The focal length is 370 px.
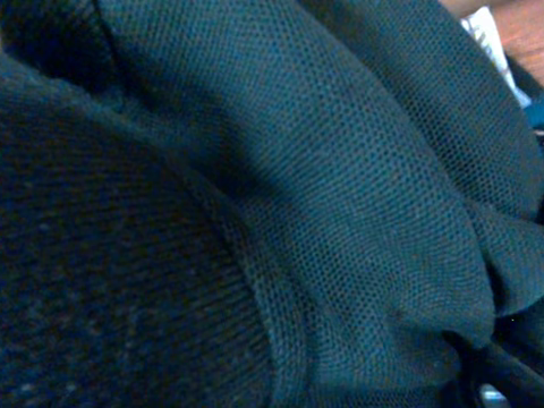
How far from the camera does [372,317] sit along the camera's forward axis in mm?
66

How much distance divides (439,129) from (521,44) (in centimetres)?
19.3

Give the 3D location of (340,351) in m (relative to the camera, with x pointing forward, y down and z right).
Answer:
(0.065, 0.027, 0.012)

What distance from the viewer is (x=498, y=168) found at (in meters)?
0.07

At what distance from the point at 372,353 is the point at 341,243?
2.1cm

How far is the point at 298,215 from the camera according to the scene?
0.221 feet

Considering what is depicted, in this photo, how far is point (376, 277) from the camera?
6.6 centimetres

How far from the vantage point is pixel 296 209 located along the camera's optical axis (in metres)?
0.07

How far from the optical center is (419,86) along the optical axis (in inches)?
2.64

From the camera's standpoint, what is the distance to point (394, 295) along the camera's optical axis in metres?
0.07

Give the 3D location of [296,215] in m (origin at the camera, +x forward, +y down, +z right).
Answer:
(0.068, 0.002, 0.005)

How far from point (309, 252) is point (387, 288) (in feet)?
0.05

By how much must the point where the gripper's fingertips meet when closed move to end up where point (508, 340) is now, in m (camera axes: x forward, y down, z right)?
(-0.009, -0.002, 0.053)

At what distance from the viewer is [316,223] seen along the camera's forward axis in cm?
6.7

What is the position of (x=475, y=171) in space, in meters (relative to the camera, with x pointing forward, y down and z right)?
(0.067, -0.006, 0.038)

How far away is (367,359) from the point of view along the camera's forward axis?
6.6 centimetres

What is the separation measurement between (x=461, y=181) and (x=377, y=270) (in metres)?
0.02
